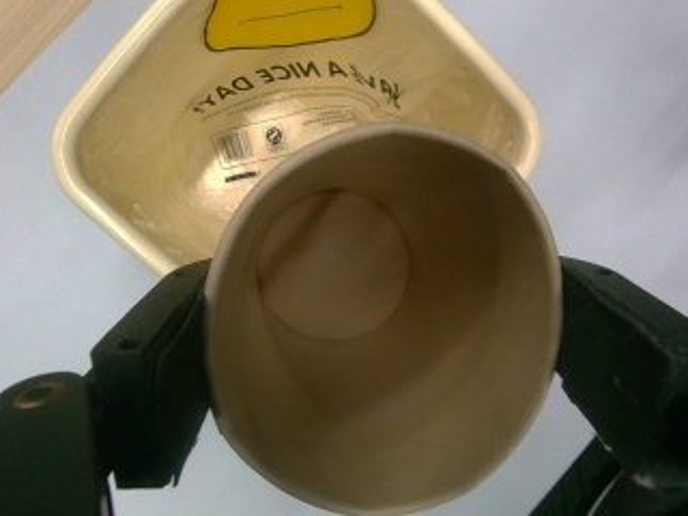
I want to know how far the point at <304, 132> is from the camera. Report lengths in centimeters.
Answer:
31.8 centimeters
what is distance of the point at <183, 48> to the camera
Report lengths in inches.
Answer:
8.2 inches
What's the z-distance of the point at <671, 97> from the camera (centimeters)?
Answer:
37.1 centimeters
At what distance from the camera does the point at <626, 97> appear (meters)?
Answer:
0.365 meters
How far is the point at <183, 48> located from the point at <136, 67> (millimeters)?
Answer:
35 millimeters
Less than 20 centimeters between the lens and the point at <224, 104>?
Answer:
no
